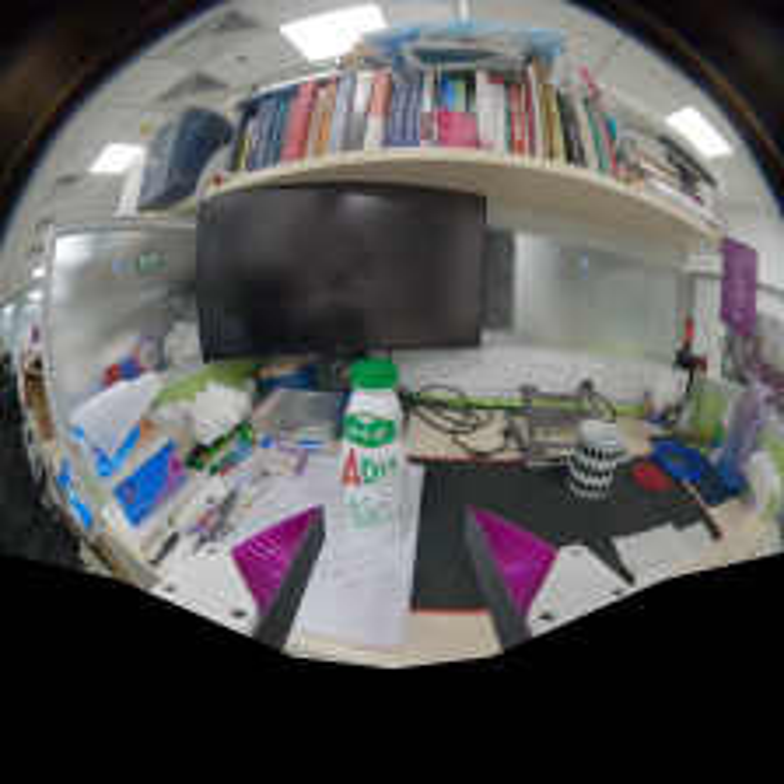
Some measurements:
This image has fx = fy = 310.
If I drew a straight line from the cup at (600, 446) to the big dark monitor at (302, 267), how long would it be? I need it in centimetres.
55.3cm
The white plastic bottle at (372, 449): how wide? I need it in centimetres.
5.5cm
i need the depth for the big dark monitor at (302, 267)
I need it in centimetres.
49.5cm
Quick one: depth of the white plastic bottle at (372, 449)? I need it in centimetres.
26.8cm
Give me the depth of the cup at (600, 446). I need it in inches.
13.5in
